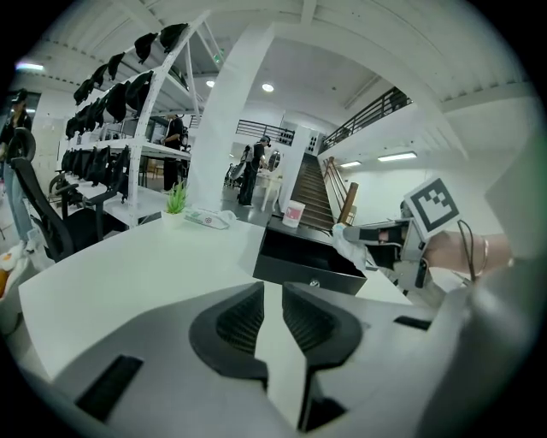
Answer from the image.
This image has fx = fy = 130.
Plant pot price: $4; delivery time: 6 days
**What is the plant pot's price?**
$4

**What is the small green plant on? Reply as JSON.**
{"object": "small green plant", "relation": "on", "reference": "white table"}

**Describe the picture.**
A fisheye view from above a black gripper shows a white table with an open black box and a small green plant, in a large white room with shelves, people and a staircase.

**what depth is the black box located at (x=301, y=255) at
(in cm)**
36 centimetres

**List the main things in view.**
Table, black open box, small plant, office chair, shelves, staircase, gripper

